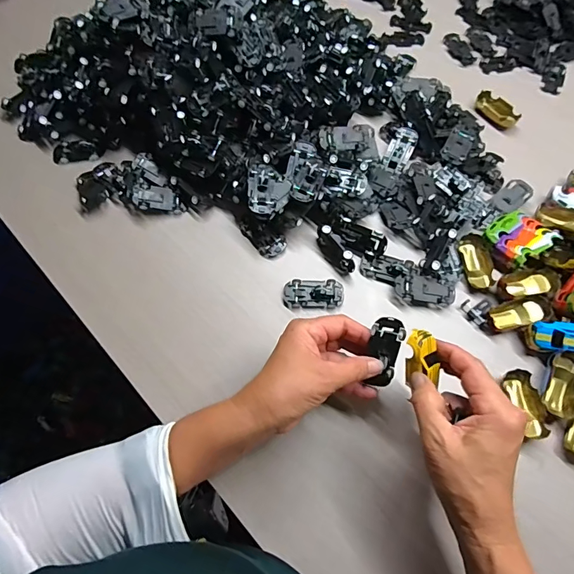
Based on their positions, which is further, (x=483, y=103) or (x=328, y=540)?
(x=483, y=103)

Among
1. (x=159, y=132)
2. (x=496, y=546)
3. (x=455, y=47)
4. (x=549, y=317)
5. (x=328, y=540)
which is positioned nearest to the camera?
(x=496, y=546)

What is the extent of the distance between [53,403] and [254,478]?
34.07 inches

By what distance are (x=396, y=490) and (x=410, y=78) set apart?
52.7 cm

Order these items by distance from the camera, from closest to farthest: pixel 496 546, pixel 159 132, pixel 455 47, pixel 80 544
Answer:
pixel 496 546 → pixel 80 544 → pixel 159 132 → pixel 455 47

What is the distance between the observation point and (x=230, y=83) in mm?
481

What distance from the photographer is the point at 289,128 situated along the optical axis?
48.8 centimetres

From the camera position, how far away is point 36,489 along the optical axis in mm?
323

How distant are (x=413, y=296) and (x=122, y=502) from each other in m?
0.332

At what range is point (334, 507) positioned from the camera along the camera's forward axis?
1.231 feet

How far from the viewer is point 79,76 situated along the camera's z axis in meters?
0.517

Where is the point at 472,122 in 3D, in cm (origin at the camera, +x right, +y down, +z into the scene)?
(24.9, -22.0, 54.5)

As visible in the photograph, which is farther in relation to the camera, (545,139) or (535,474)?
(545,139)

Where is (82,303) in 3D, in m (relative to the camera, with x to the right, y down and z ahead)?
(-0.230, 0.019, 0.459)

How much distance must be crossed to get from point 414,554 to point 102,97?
1.915 feet

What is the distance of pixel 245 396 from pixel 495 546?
199 mm

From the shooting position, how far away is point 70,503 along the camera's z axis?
1.026ft

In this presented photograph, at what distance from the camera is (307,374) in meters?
0.323

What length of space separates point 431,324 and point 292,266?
165 mm

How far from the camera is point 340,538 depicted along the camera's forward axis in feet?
1.195

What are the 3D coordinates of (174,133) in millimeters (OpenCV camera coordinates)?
(-132, -181, 479)

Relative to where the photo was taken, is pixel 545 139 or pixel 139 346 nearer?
pixel 139 346

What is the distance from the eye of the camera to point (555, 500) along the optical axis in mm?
379
